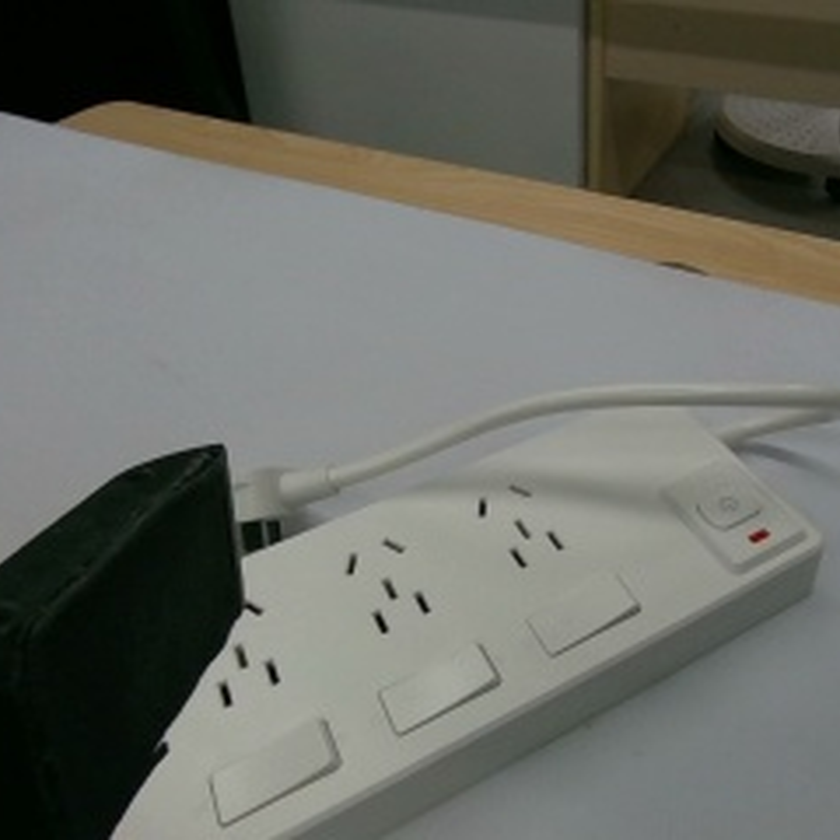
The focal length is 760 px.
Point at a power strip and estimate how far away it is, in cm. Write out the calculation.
Position in the image: (488, 603)
Opposite edges: (372, 505), (509, 757)
Apparent size = √((509 - 372)² + (757 - 505)²) = 287 px
Physical size ≈ 8.6 cm
Distance = focal length × physical size / apparent size = 760 × 8.6 / 287 = 22.8 cm
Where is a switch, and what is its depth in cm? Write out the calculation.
Position in the image: (456, 677)
Opposite edges: (390, 712), (487, 663)
Apparent size = √((487 - 390)² + (712 - 663)²) = 109 px
Physical size ≈ 2.7 cm
Distance = focal length × physical size / apparent size = 760 × 2.7 / 109 = 18.8 cm
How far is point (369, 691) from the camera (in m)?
0.197
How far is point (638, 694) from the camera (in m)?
0.218
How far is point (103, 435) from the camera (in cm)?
31.1
